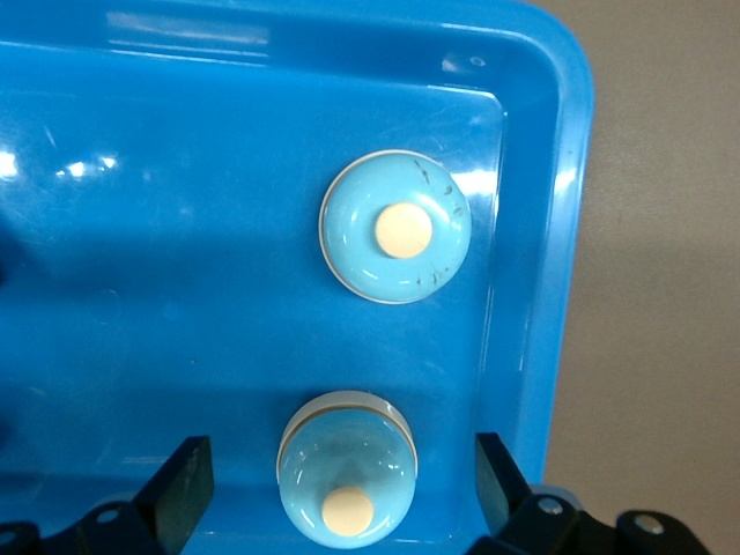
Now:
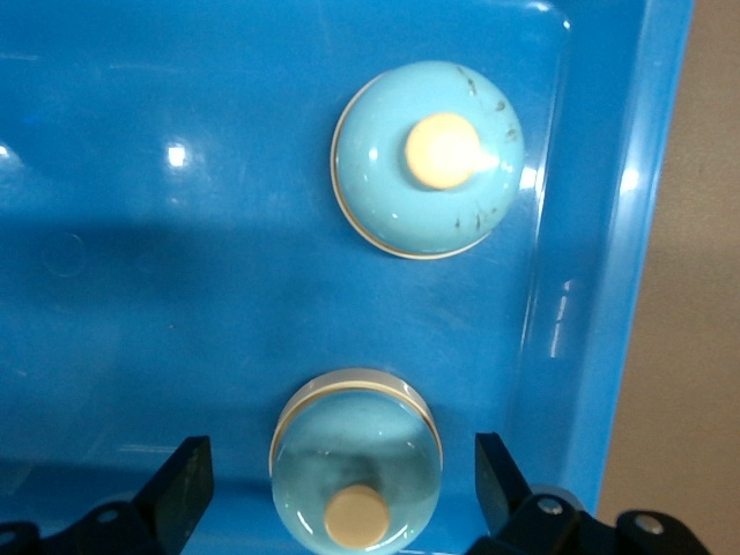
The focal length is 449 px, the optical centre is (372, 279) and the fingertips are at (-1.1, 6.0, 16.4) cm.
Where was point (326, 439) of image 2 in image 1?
[322, 450]
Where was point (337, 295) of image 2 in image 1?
[327, 331]
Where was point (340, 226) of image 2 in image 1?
[329, 276]
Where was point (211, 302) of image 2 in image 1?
[223, 340]
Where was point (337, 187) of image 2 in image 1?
[324, 249]
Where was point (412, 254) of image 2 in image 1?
[385, 301]
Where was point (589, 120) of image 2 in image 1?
[522, 190]
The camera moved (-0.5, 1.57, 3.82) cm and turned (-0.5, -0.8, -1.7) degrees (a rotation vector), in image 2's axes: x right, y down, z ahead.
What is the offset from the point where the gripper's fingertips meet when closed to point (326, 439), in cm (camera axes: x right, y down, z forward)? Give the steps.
In image 1: (322, 450)
Lens distortion: small
With the camera's turn undone = (322, 450) rotated by (0.5, 0.8, 1.7) degrees = (324, 444)
Disparity in y = 444 - 439 = 5 px, too small to triangulate
Depth ~ 14.2 cm
Right of the camera = (x - centre x) * depth / focal length = (326 - 372) * 14.2 / 449 = -1.5 cm
Down from the camera = (y - centre y) * depth / focal length = (439 - 279) * 14.2 / 449 = 5.1 cm
Offset = (right, down, depth) - fingertips = (-1.5, 5.1, 14.2) - (-1.1, 6.0, 16.4) = (-0.4, -0.9, -2.2) cm
If I closed now, would that point be between the fingertips? maybe
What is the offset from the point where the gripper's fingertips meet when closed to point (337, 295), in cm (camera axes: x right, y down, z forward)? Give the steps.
In image 1: (327, 331)
Lens distortion: small
With the camera's turn undone = (327, 331) rotated by (0.5, 0.8, 1.7) degrees = (332, 326)
Disparity in y = 326 - 295 = 31 px
Pixels from centre = 326 - 279 = 47 px
Depth = (focal length * move down - pixels from centre * move ahead) / disparity = (449 * 1.57 - 47 * 3.82) / 31 = (704.93 - 179.54) / 31 = 525.39 / 31 = 16.9 cm
Right of the camera = (x - centre x) * depth / focal length = (337 - 372) * 16.9 / 449 = -1.3 cm
Down from the camera = (y - centre y) * depth / focal length = (295 - 279) * 16.9 / 449 = 0.6 cm
Offset = (right, down, depth) - fingertips = (-1.3, 0.6, 16.9) - (-1.1, 6.0, 16.4) = (-0.2, -5.4, 0.5) cm
If I closed now, would that point be between the fingertips? no
